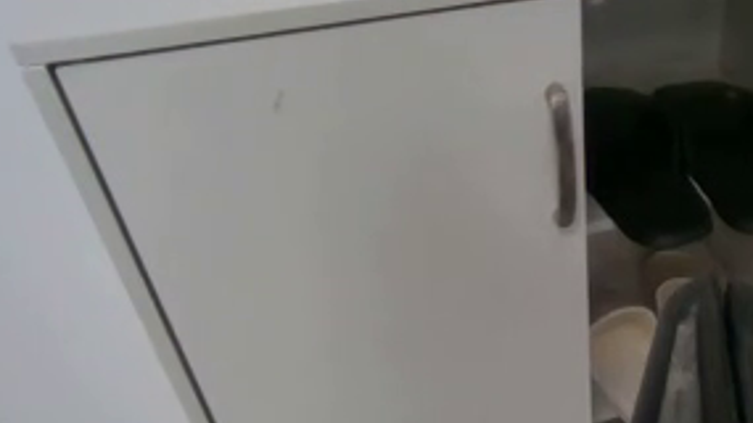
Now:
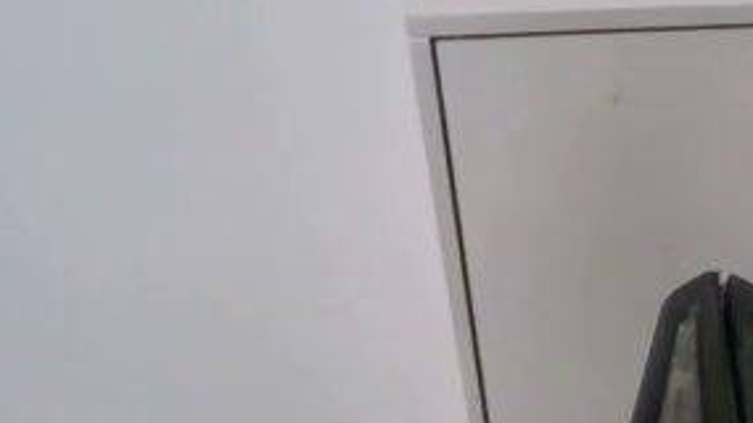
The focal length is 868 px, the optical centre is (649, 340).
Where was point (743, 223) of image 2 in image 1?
[446, 213]
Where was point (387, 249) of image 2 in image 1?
[115, 303]
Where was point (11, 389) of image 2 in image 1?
out of view
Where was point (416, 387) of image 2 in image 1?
out of view
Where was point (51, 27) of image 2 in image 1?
out of view
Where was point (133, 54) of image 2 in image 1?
out of view
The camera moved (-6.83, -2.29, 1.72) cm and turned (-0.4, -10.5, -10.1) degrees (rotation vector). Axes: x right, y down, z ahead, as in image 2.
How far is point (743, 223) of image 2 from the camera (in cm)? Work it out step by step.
Same point in image 1: (446, 213)
Lens distortion: small
Without the rotation = (446, 213) rotated by (0.4, 10.5, 10.1) degrees = (633, 191)
Disparity in x = 633 − 743 = -110 px
Pixels from centre = 633 − 649 = -16 px
Depth = (focal length × move right − pixels from centre × move ahead) / disparity = (868 × (-6.83) − (-16) × 1.72) / (-110) = (-5928.44 − (-27.52)) / (-110) = -5900.92 / (-110) = 53.6 cm
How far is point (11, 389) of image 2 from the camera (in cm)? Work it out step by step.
Same point in image 1: out of view, so can't triangulate
Estimated depth ≈ 91.1 cm
